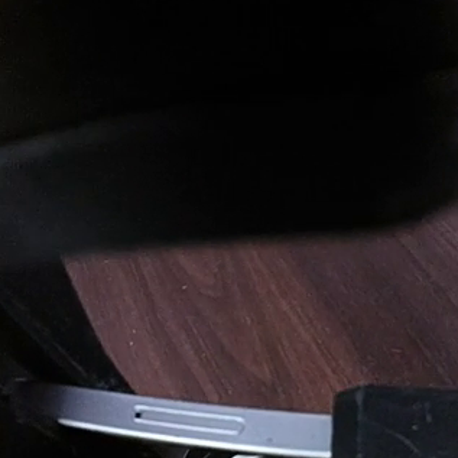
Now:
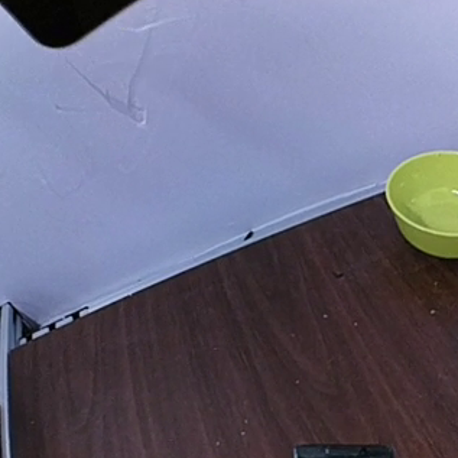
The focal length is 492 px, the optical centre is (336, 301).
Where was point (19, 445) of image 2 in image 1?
out of view
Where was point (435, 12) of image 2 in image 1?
out of view
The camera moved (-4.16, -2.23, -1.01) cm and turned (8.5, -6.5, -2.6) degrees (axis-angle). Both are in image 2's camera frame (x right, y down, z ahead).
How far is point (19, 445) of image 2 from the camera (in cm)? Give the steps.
Same point in image 1: out of view, so can't triangulate
Depth by eye: about 34.5 cm
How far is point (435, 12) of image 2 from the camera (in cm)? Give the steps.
Same point in image 1: out of view, so can't triangulate
Depth by eye: about 42.7 cm
